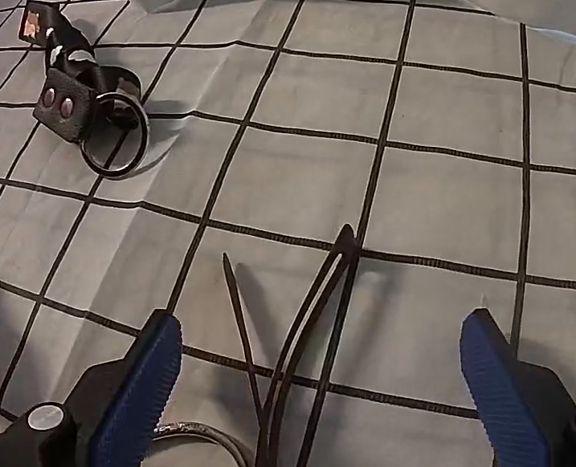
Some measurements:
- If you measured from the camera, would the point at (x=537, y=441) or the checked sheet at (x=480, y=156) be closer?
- the point at (x=537, y=441)
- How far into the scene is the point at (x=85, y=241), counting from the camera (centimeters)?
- 15.1 centimeters
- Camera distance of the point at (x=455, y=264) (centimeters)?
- 12.9 centimeters
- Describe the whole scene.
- Two dark gripper fingers with blue ribbed pads reach in from the bottom corners over a pale cloth with a dark grid pattern. A dark strap with a metal ring lies at the upper left. Between the fingers there are thin, dark, pointed strips, and part of a shiny curved band shows at the bottom edge.
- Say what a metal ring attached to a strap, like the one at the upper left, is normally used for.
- Clipping or attaching things
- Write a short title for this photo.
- Gripper Above a Checked Cloth
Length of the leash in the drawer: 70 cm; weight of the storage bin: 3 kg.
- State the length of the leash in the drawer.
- The leash in the drawer is 70 cm long.
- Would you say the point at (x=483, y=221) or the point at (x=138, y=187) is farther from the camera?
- the point at (x=138, y=187)
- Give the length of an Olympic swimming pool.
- 50 metres
